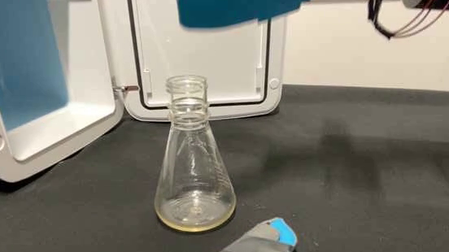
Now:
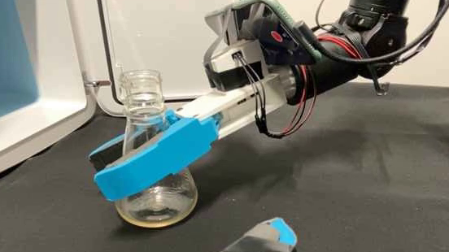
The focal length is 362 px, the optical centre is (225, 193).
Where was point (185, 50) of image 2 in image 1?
[212, 56]
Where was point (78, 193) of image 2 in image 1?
[109, 198]
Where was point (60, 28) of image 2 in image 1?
[91, 33]
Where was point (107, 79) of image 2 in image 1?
[136, 84]
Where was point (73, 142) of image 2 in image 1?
[102, 146]
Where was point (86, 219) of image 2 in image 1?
[118, 223]
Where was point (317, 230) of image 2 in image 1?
[352, 240]
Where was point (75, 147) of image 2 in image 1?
[103, 151]
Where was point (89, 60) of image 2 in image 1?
[119, 65]
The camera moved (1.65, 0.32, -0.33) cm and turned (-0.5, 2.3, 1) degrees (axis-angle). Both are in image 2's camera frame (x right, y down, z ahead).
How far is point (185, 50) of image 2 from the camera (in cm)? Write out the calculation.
Same point in image 1: (212, 56)
Lens distortion: small
With the camera's turn undone = (212, 56) rotated by (0.5, -2.3, -1) degrees = (195, 52)
Parallax in x = 195 − 185 = 10 px
Pixels from centre = 195 − 225 = -30 px
Depth = (focal length × move right − pixels from centre × move ahead) ÷ parallax = (362 × 1.65 − (-30) × (-0.33)) ÷ 10 = (597.3 − 9.9) ÷ 10 = 587.4 ÷ 10 = 58.7 cm
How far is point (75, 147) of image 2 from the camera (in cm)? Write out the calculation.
Same point in image 1: (103, 151)
Lens distortion: small
With the camera's turn undone = (103, 151) rotated by (0.5, -2.3, -1) degrees = (86, 149)
Parallax in x = 86 − 75 = 11 px
Pixels from centre = 86 − 225 = -139 px
Depth = (focal length × move right − pixels from centre × move ahead) ÷ parallax = (362 × 1.65 − (-139) × (-0.33)) ÷ 11 = (597.3 − 45.87) ÷ 11 = 551.43 ÷ 11 = 50.1 cm
